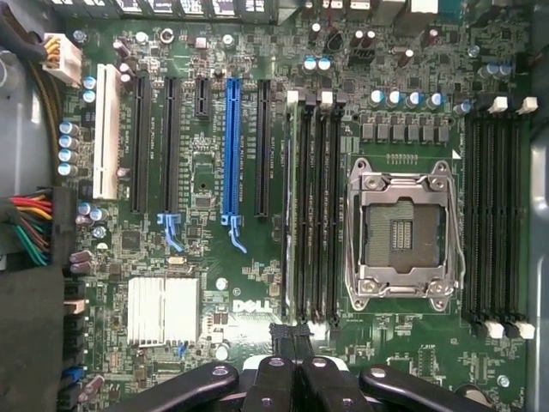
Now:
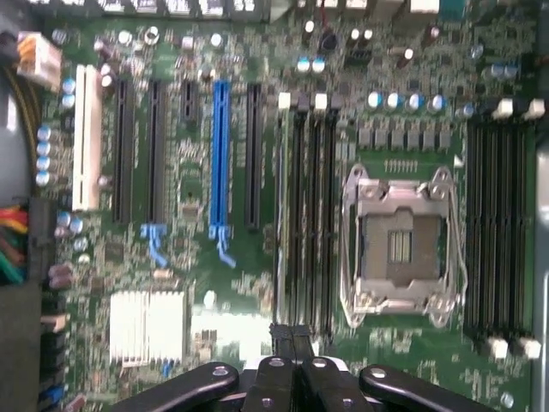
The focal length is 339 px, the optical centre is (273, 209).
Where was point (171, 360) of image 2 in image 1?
[186, 343]
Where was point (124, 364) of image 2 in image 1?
[141, 346]
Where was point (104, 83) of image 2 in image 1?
[122, 80]
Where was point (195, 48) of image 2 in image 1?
[208, 47]
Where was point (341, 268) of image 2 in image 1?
[346, 255]
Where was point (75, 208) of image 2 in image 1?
[95, 197]
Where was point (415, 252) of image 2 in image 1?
[416, 240]
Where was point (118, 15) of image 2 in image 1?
[136, 17]
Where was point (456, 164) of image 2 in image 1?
[454, 157]
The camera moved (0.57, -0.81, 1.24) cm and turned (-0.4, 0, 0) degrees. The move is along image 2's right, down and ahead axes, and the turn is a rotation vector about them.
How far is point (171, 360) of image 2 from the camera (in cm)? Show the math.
Match in image 1: (186, 343)
Lens distortion: small
Corrected for the turn = (186, 343) rotated by (0.4, 0, 0) degrees = (186, 340)
Parallax in y = 340 − 360 = -20 px
Pixels from centre = 340 − 209 = 131 px
Depth = (focal length × move down − pixels from centre × move ahead) / parallax = (339 × (-0.81) − 131 × 1.24) / (-20) = (-274.59 − 162.44) / (-20) = -437.03 / (-20) = 21.9 cm
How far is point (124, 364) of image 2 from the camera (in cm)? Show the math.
Match in image 1: (141, 346)
Lens distortion: small
Corrected for the turn = (141, 346) rotated by (0.4, 0, 0) degrees = (141, 343)
Parallax in y = 343 − 364 = -21 px
Pixels from centre = 343 − 209 = 134 px
Depth = (focal length × move down − pixels from centre × move ahead) / parallax = (339 × (-0.81) − 134 × 1.24) / (-21) = (-274.59 − 166.16) / (-21) = -440.75 / (-21) = 21.0 cm
